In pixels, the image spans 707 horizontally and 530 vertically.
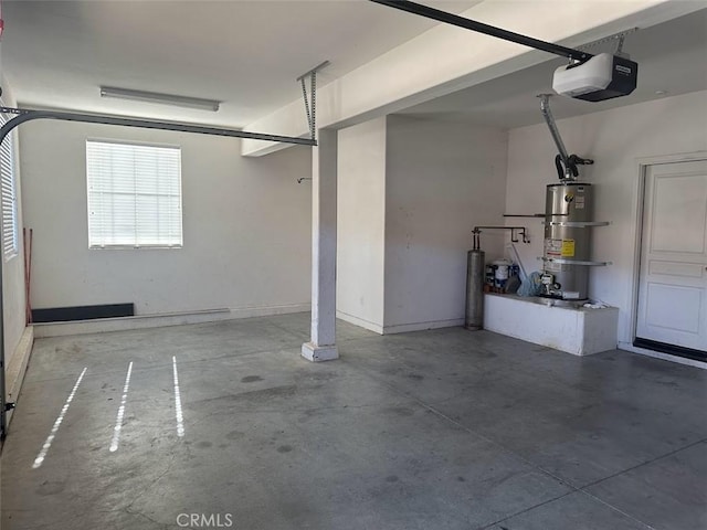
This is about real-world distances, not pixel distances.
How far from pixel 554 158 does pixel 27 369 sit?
647cm

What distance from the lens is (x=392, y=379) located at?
4.48 meters

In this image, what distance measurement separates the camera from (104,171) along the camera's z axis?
6.45m

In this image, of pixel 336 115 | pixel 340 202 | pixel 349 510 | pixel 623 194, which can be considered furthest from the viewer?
pixel 340 202

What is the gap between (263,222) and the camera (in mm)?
7590

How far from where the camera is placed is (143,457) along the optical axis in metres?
2.96

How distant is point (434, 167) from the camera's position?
644cm

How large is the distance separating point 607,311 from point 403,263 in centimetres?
243

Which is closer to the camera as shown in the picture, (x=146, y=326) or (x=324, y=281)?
(x=324, y=281)

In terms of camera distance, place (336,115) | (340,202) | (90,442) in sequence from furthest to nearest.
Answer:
(340,202)
(336,115)
(90,442)

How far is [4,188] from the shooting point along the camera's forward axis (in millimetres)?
4492

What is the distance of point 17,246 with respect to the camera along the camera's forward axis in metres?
5.28

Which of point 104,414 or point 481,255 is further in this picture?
point 481,255

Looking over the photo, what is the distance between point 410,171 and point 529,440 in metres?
3.85

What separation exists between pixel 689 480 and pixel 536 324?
3169mm

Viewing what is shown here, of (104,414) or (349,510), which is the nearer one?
(349,510)

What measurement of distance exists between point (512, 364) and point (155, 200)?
5.14 m

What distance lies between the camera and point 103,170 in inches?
254

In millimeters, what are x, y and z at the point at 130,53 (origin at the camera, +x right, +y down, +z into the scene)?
(-1823, -1732, 3980)

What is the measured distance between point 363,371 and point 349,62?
2.81 metres

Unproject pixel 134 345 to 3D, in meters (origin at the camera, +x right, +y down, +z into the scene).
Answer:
(-2.56, 0.94, 5.68)

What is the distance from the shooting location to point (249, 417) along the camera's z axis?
141 inches

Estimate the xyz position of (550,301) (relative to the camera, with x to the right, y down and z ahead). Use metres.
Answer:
(2.39, 0.45, 5.89)
